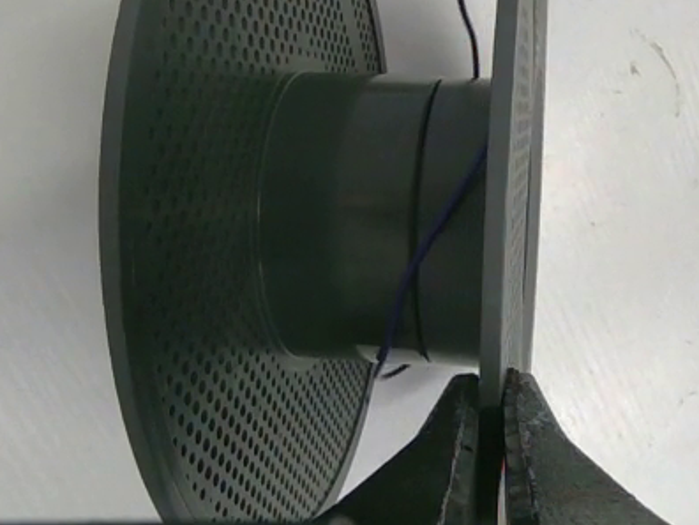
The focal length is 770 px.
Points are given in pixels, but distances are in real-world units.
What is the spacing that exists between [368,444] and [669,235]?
0.167 m

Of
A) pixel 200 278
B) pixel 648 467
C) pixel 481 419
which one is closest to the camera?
pixel 481 419

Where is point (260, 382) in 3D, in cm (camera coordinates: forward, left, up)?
(18.6, 2.0, -2.8)

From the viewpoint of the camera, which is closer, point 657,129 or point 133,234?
point 133,234

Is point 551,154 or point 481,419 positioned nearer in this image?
point 481,419

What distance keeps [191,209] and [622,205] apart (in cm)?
23.2

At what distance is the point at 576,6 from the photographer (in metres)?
0.330

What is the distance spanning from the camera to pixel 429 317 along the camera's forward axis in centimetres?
19.1

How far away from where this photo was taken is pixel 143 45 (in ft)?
0.479

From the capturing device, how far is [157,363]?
151mm

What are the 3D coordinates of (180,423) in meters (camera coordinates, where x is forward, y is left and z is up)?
(0.157, 0.032, -0.031)

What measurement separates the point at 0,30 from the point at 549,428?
0.276m

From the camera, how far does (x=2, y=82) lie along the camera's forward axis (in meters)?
0.311

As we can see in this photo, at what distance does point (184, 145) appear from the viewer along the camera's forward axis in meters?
0.159

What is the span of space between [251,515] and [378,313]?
0.181 feet

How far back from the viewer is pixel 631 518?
0.075m

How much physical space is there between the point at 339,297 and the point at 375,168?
0.033 meters

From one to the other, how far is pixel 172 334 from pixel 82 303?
174 millimetres

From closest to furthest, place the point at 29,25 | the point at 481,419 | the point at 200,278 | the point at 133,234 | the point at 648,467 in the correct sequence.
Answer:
the point at 481,419
the point at 133,234
the point at 200,278
the point at 29,25
the point at 648,467

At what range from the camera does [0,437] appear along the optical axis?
12.37 inches

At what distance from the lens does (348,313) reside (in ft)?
0.633

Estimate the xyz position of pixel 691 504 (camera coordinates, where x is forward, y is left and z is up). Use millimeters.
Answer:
(342, -163, -117)

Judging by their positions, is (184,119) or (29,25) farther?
(29,25)
